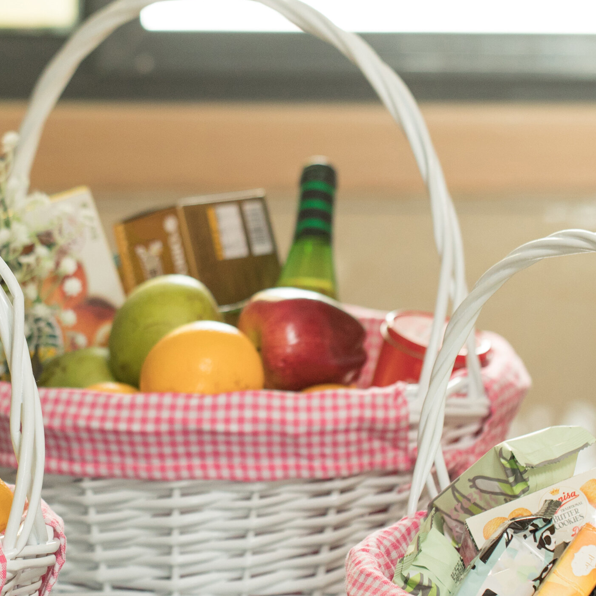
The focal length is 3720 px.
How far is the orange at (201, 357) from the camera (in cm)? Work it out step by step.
Opposite edges: (140, 372), (264, 372)
Physical size ≈ 8.5 cm
Size in pixels = 264 - 140 = 124 px
Distance from the camera = focal length * physical size / size in pixels = 3720 * 8.5 / 124 = 255.0 cm
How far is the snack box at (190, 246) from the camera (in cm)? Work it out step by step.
Opposite edges: (116, 247), (276, 247)
Physical size ≈ 12.3 cm
Size in pixels = 276 - 116 = 160 px
Distance from the camera = focal length * physical size / size in pixels = 3720 * 12.3 / 160 = 286.0 cm
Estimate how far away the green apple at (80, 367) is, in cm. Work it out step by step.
Opposite edges: (38, 381), (109, 363)
Physical size ≈ 5.3 cm
Size in pixels = sqrt((109 - 38)^2 + (381 - 363)^2) = 73 px
Distance from the camera = focal length * physical size / size in pixels = 3720 * 5.3 / 73 = 270.1 cm
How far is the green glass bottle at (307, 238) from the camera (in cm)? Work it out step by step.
Opposite edges: (331, 164), (305, 289)
Physical size ≈ 9.7 cm
Size in pixels = sqrt((331 - 305)^2 + (289 - 164)^2) = 128 px
Distance from the camera = focal length * physical size / size in pixels = 3720 * 9.7 / 128 = 281.9 cm
